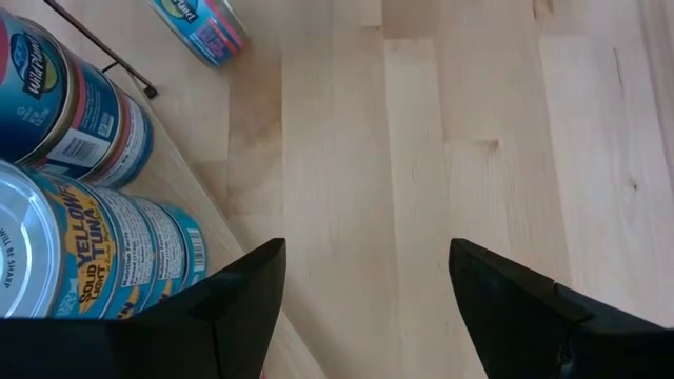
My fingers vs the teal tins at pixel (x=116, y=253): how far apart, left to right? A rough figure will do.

10 cm left.

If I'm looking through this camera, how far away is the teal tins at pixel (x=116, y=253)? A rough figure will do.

~14 cm.

